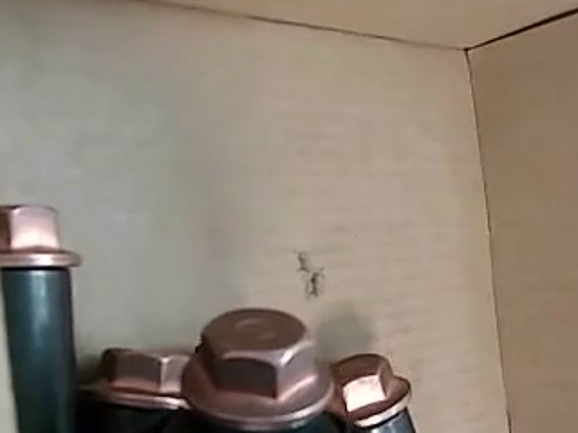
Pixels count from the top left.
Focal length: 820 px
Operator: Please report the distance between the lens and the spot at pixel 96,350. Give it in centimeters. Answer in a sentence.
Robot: From the look of it, the spot at pixel 96,350 is 16.6 centimetres from the camera.
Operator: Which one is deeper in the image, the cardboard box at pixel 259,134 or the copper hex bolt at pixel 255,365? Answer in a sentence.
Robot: When the copper hex bolt at pixel 255,365 and the cardboard box at pixel 259,134 are compared by camera distance, the farther is the cardboard box.
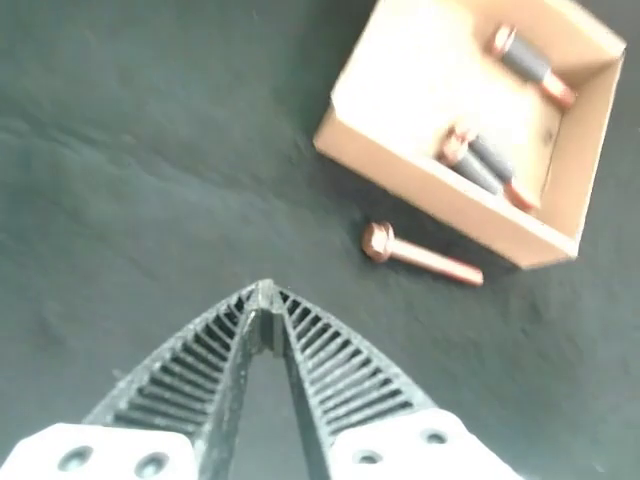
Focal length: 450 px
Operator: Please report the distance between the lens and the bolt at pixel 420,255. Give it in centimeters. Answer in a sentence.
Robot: From the look of it, the bolt at pixel 420,255 is 24.3 centimetres from the camera.
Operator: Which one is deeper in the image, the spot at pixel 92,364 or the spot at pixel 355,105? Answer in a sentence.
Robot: When the spot at pixel 355,105 and the spot at pixel 92,364 are compared by camera distance, the farther is the spot at pixel 355,105.
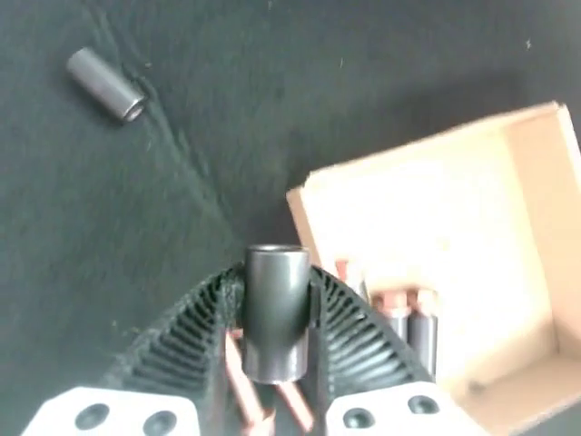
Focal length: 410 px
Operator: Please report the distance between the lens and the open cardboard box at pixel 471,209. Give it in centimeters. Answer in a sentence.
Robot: From the look of it, the open cardboard box at pixel 471,209 is 27.7 centimetres from the camera.
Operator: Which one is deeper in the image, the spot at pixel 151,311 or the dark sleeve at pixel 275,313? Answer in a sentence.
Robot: When the dark sleeve at pixel 275,313 and the spot at pixel 151,311 are compared by camera distance, the farther is the spot at pixel 151,311.
